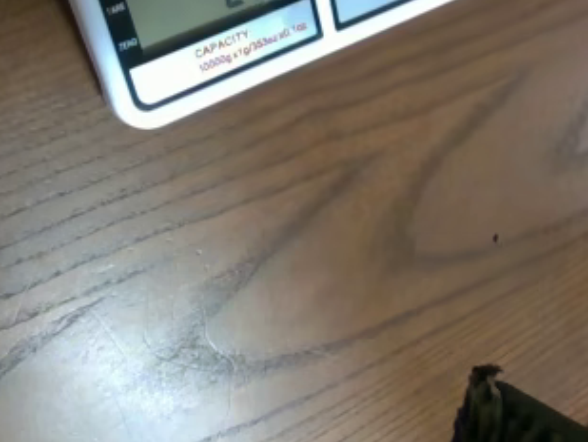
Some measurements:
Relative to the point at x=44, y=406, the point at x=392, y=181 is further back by 2.1 inches.
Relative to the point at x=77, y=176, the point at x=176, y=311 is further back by 1.2 inches.
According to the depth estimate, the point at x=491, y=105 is 10.7 inches from the camera.
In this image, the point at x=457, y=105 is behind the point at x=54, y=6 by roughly 3.5 inches.
